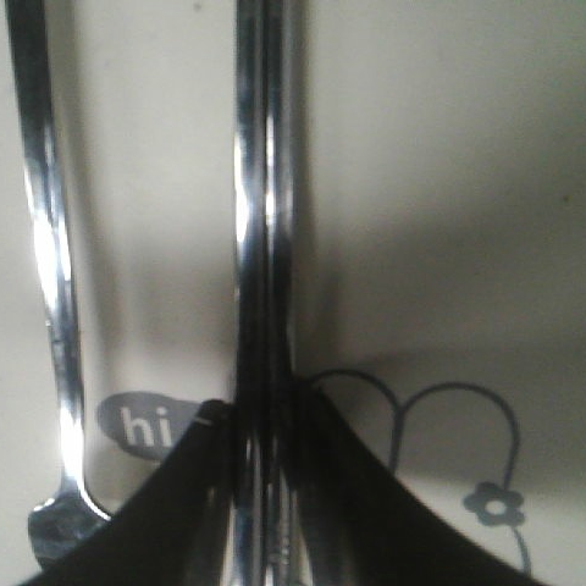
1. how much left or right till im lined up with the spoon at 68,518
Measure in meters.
left by 0.045 m
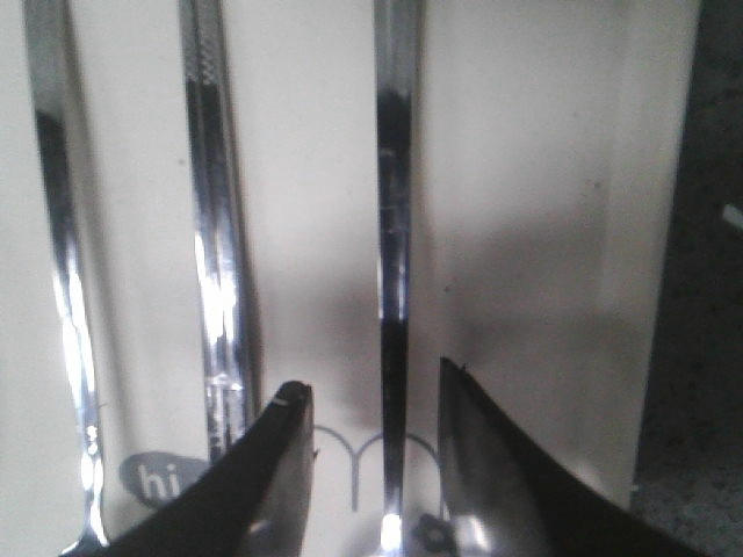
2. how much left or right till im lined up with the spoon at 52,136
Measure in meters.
left by 0.081 m
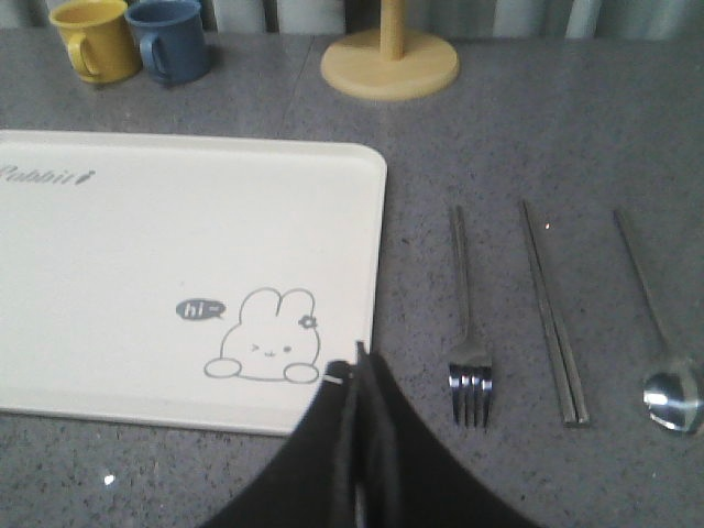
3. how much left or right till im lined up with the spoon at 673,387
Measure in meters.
right by 0.178 m
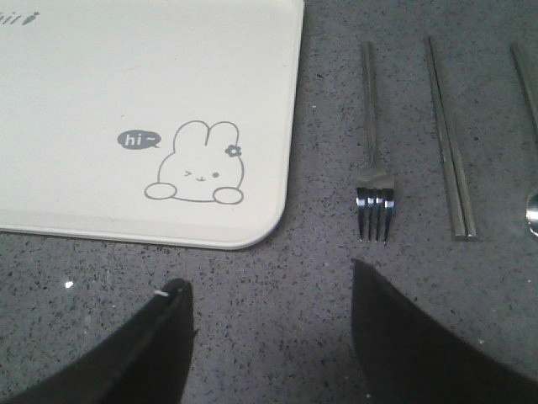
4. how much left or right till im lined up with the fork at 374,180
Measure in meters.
right by 0.070 m
